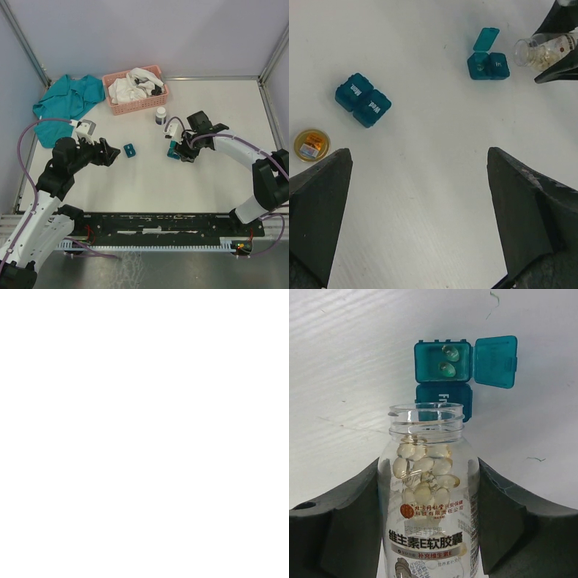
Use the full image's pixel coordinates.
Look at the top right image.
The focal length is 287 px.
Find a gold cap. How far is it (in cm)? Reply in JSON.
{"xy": [312, 145], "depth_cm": 30.1}
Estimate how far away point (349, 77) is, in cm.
35.5
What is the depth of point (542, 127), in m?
0.443
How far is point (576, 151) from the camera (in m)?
0.454
